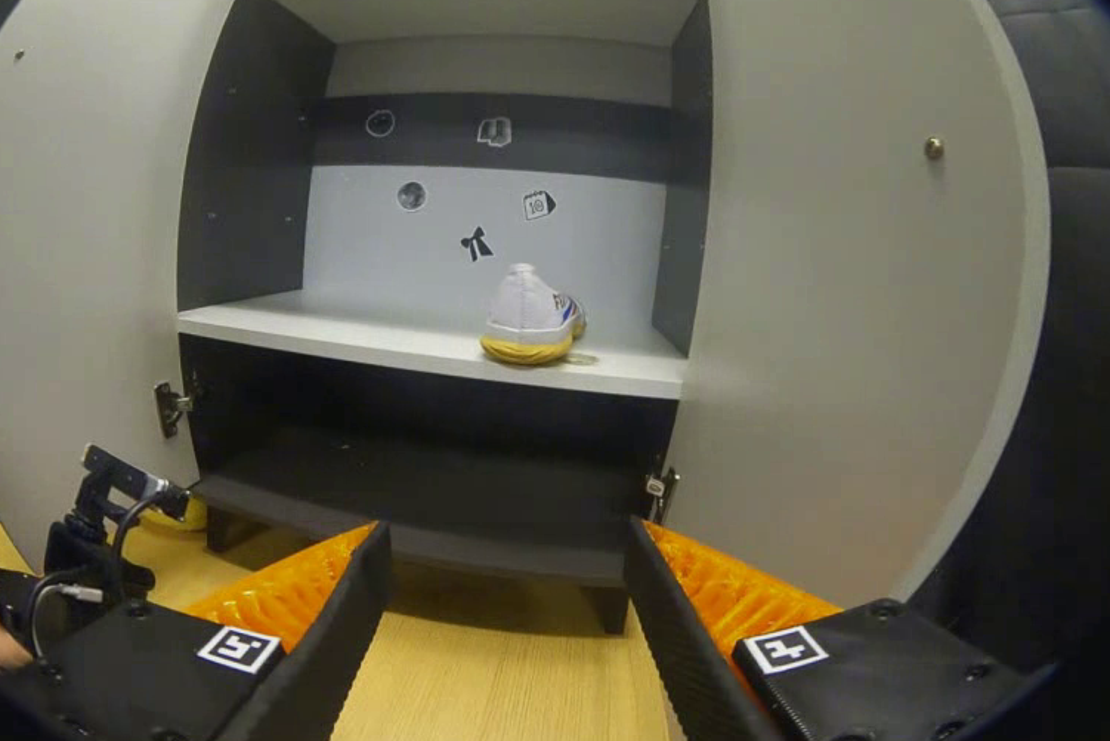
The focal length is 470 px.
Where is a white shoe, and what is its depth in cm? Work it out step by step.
Location: (532, 323)
Opposite edges: (492, 299), (571, 346)
Apparent span = √((571 - 492)² + (346 - 299)²) = 92 px
Actual span ≈ 6.9 cm
Distance = focal length × actual span / apparent span = 470 × 6.9 / 92 = 35.2 cm
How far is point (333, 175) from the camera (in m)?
0.59
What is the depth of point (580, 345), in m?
0.43
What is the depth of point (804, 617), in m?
0.07
